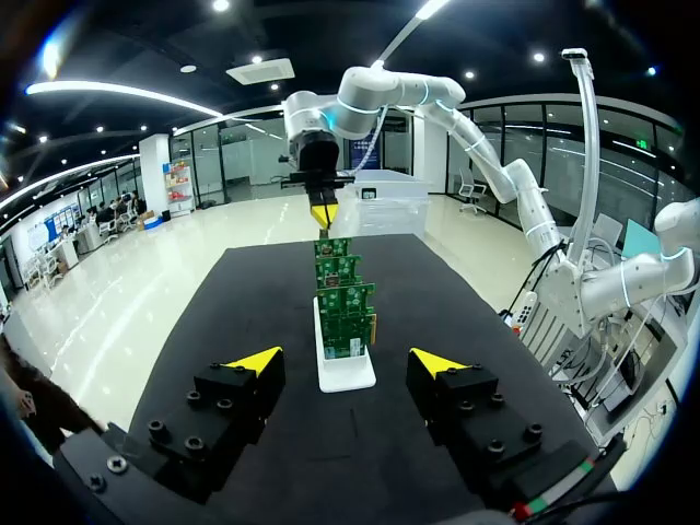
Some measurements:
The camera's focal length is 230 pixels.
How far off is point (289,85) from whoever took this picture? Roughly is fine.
The camera is 346 centimetres from point (289,85).
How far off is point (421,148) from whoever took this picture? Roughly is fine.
The camera is 477 centimetres from point (421,148).
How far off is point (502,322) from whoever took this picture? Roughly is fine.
The camera is 39 centimetres from point (502,322).
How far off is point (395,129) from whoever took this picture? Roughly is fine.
The camera is 480 centimetres from point (395,129).
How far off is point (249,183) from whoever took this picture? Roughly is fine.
The camera is 508 centimetres from point (249,183).
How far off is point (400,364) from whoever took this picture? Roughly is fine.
The camera is 33 centimetres from point (400,364).
